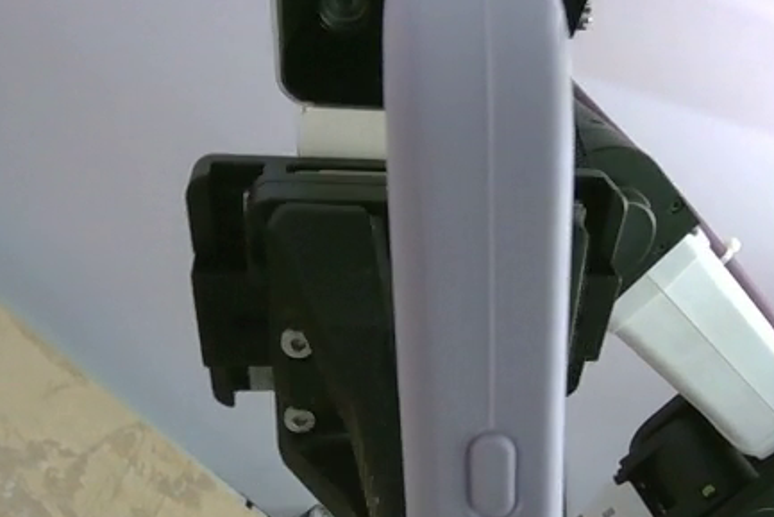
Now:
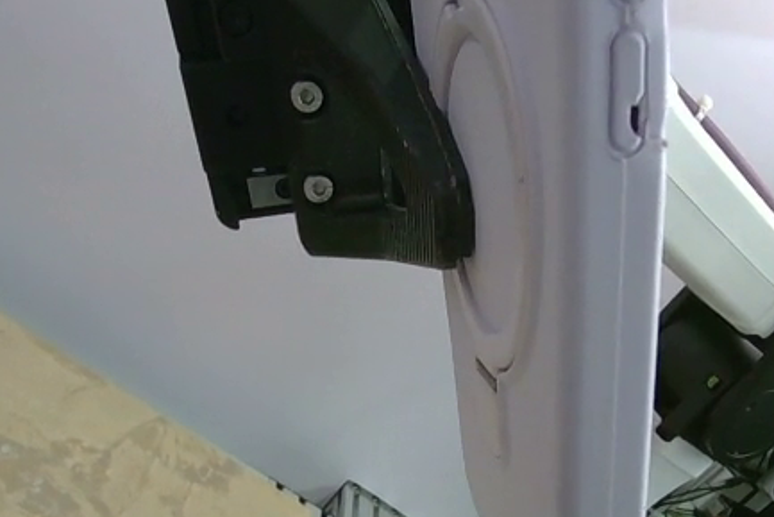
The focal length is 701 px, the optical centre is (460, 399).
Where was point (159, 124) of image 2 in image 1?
[183, 128]
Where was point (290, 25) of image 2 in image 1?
moved
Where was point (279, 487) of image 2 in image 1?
[249, 505]
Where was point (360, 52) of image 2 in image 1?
moved
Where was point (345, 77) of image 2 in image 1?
moved
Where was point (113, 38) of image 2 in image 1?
[149, 37]
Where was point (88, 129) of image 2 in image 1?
[109, 122]
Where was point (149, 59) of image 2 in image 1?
[182, 64]
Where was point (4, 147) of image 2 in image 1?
[18, 127]
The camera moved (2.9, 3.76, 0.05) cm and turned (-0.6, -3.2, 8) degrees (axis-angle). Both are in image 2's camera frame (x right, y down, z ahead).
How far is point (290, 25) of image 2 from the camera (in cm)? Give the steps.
Same point in image 1: it moved, so can't triangulate
Estimated depth ≈ 14.8 cm
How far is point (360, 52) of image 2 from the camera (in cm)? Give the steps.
Same point in image 1: it moved, so can't triangulate
Estimated depth ≈ 12.8 cm
